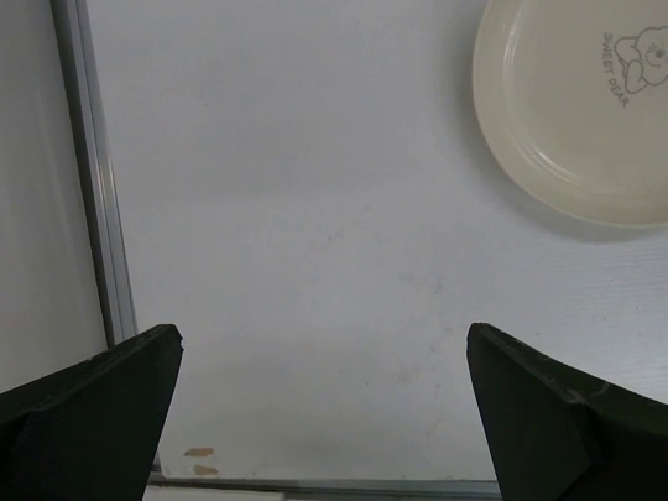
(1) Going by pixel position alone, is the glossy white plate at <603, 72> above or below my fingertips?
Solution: In the picture, the glossy white plate at <603, 72> is above the fingertips.
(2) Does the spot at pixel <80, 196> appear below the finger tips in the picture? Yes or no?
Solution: No.
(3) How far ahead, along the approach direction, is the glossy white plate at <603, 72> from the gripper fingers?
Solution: Around 225 mm to go.
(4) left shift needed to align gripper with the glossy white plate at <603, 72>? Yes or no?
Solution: no
